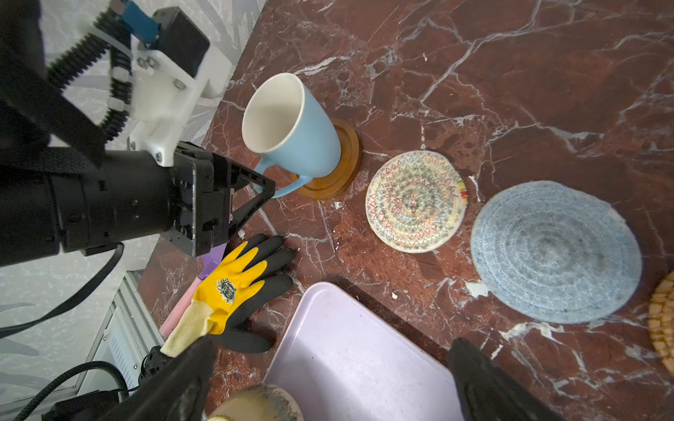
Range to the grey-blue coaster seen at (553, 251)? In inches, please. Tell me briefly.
The depth is 7.7 in.
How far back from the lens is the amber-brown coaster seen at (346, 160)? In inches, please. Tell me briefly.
The depth is 12.1 in.
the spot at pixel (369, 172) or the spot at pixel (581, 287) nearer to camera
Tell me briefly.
That's the spot at pixel (581, 287).
